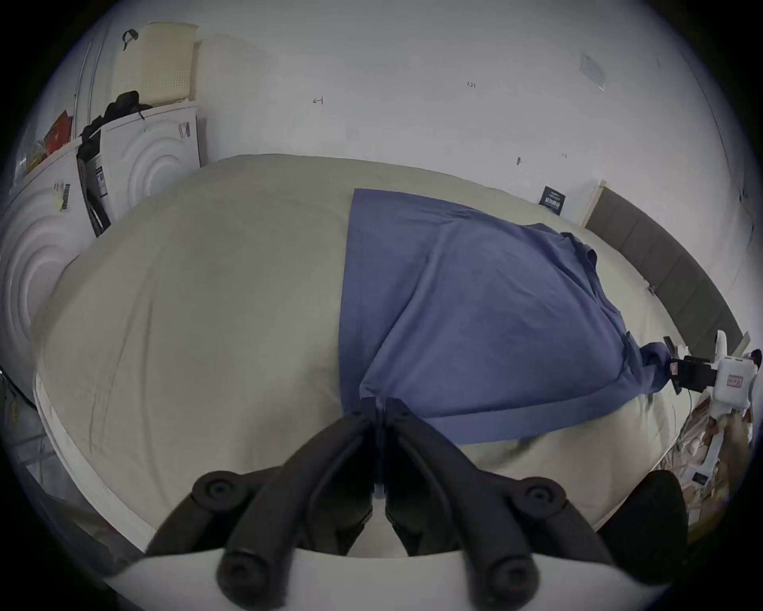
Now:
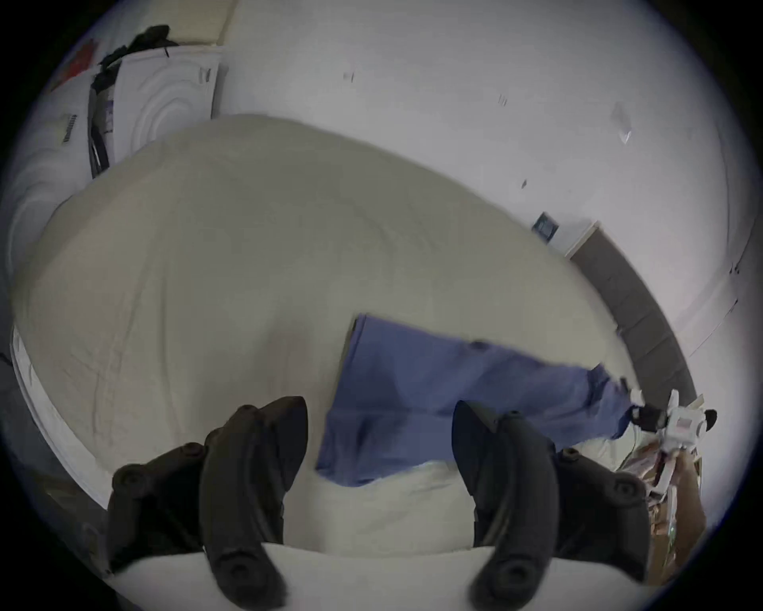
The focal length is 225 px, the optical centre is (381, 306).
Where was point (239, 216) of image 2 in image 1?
[219, 243]
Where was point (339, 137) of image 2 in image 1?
[324, 159]
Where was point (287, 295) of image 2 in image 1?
[260, 305]
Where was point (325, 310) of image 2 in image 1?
[298, 314]
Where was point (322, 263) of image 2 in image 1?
[298, 269]
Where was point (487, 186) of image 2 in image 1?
[482, 172]
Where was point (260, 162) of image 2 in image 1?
[243, 194]
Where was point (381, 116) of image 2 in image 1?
[358, 129]
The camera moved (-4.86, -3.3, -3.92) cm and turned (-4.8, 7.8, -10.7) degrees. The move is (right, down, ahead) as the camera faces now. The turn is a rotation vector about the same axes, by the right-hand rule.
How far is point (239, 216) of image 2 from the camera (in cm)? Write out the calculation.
Same point in image 1: (219, 243)
Lens distortion: too large to triangulate
Depth ≈ 27.4 cm
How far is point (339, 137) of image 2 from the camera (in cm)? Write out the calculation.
Same point in image 1: (324, 159)
Lens distortion: too large to triangulate
Depth ≈ 82.0 cm
